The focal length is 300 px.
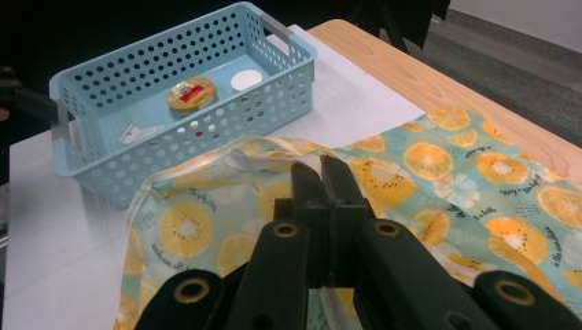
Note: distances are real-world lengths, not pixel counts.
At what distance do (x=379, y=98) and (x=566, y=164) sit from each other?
0.712 ft

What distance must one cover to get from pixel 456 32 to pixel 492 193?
1.635 meters

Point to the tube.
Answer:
(137, 135)

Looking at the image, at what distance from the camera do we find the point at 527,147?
0.345 meters

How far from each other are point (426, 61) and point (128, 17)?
1.317 metres

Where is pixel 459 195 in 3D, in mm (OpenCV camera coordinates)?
(167, 31, 294)

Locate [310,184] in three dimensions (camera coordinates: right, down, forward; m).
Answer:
(0.006, 0.006, 0.094)

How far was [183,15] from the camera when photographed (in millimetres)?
830

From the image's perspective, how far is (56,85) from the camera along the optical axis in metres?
0.372

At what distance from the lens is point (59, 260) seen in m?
0.314

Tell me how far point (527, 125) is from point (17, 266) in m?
0.605

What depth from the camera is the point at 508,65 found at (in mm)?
1366

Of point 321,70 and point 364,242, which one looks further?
point 321,70

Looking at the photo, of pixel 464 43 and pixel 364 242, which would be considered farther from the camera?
pixel 464 43

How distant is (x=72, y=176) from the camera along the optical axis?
27.2 centimetres

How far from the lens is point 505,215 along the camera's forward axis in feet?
0.904

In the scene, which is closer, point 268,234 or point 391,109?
point 268,234

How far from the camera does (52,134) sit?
0.312m

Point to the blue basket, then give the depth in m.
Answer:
(205, 129), 0.323 m
